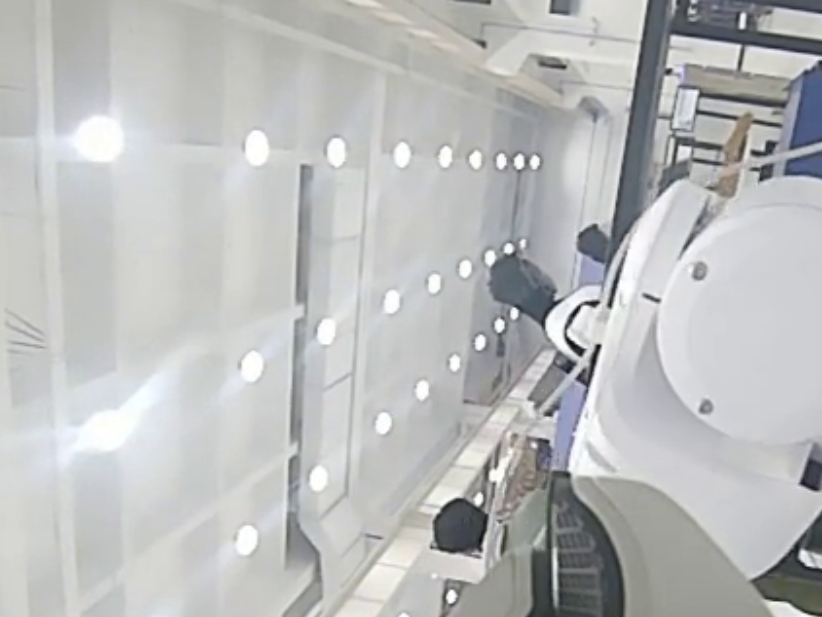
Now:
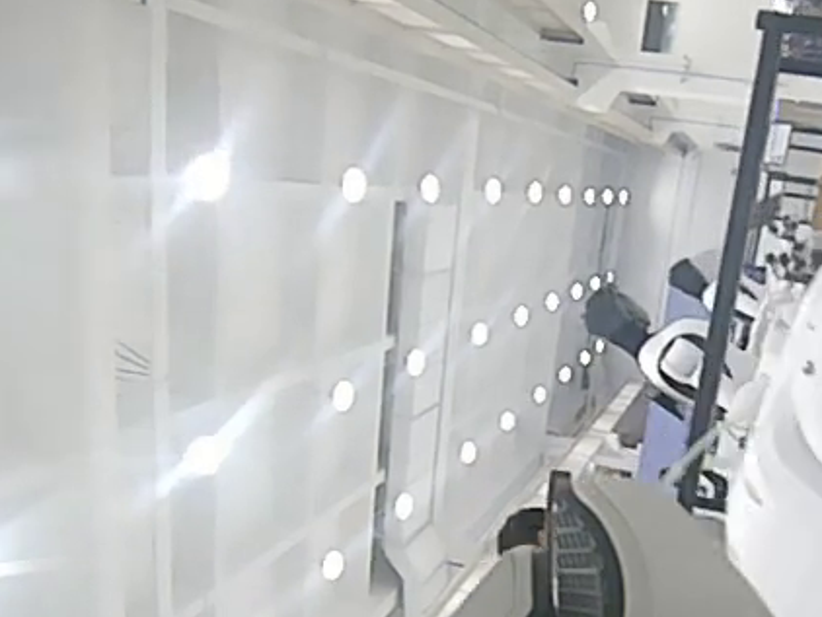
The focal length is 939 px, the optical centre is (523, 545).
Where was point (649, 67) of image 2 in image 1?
[558, 29]
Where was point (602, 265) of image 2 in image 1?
[515, 232]
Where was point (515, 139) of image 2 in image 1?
[423, 101]
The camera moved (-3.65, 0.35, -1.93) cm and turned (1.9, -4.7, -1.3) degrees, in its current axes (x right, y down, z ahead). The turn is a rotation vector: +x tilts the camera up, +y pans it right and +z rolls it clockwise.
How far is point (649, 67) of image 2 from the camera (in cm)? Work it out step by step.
In image 1: (558, 29)
Lens distortion: small
Corrected for the turn = (558, 29) rotated by (-1.9, 4.7, 1.3) degrees = (646, 67)
Disparity in x = 646 - 649 = -3 px, too small to triangulate
Depth by eye ≈ 711.6 cm
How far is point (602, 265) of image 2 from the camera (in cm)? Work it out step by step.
In image 1: (515, 232)
Lens distortion: small
Corrected for the turn = (515, 232) rotated by (-1.9, 4.7, 1.3) degrees = (599, 266)
Disparity in x = 599 - 602 = -3 px, too small to triangulate
Depth by eye ≈ 786.7 cm
